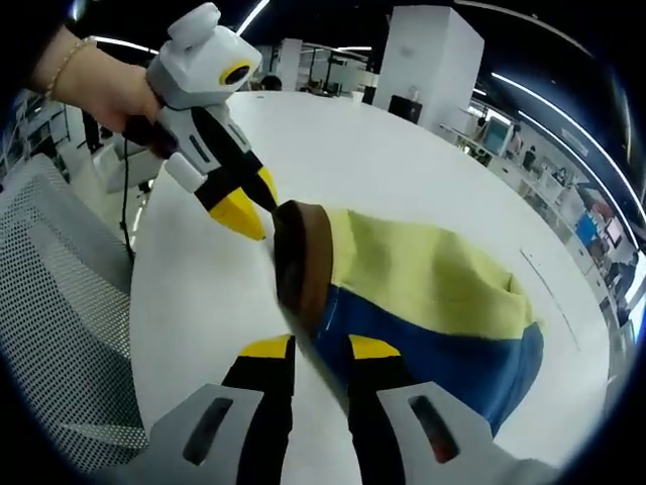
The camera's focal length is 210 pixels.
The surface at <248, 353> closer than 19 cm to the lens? yes
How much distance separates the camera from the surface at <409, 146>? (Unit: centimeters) 56.6 cm
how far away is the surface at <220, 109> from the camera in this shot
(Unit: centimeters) 14.9 cm
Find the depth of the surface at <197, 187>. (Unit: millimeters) 129 mm
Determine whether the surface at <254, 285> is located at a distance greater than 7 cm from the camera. yes
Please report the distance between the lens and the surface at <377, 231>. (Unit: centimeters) 14.9 cm
